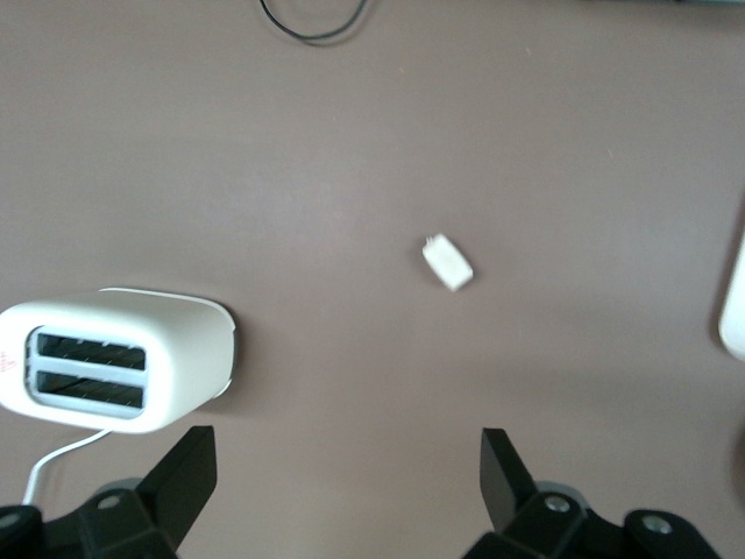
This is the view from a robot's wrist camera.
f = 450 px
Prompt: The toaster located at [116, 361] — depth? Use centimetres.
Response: 50 cm.

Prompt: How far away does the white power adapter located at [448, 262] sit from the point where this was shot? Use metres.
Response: 0.55 m.

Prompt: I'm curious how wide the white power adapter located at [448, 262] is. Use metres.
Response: 0.04 m.

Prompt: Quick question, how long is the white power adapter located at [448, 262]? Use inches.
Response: 3 in.

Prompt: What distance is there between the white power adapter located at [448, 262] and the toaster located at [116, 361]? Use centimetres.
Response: 40 cm.

